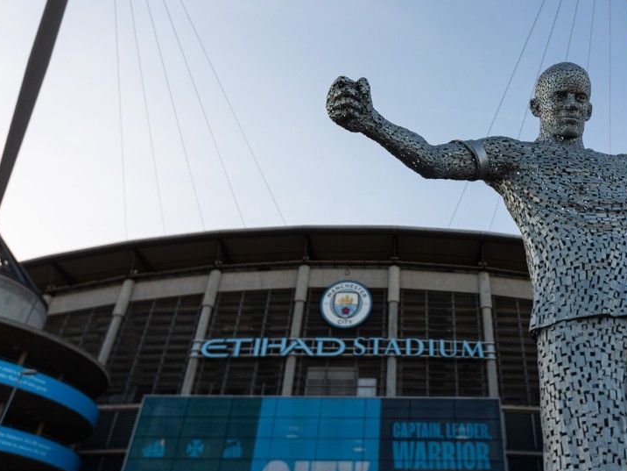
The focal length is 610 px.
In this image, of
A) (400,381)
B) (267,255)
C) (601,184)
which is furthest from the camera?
(267,255)

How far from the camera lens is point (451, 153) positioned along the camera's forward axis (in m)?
2.70

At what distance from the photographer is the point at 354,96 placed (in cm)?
249

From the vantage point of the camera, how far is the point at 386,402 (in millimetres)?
22518

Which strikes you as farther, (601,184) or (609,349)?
(601,184)

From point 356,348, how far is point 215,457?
23.4 ft

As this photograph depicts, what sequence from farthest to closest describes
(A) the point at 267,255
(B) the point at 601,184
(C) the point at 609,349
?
(A) the point at 267,255 > (B) the point at 601,184 > (C) the point at 609,349

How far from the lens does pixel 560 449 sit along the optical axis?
7.16 ft

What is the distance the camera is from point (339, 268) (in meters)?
29.3

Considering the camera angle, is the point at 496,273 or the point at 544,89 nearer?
the point at 544,89

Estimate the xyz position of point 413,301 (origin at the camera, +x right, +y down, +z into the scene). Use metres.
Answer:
(4.63, 3.03, 27.80)

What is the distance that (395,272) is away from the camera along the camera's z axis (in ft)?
93.1

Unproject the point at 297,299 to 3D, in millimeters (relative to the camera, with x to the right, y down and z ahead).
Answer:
(-688, 2914, 28086)

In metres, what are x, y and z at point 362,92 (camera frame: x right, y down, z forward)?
(0.20, -0.59, 2.51)

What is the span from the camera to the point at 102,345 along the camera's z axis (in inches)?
1143

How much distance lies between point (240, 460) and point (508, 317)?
13.2m

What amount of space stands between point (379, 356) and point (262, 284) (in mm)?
6975

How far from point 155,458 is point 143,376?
587cm

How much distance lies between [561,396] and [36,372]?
22613 millimetres

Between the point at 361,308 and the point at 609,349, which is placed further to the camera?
the point at 361,308

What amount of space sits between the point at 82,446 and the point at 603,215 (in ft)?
88.5

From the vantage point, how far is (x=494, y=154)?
283 cm

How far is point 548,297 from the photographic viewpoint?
2525mm
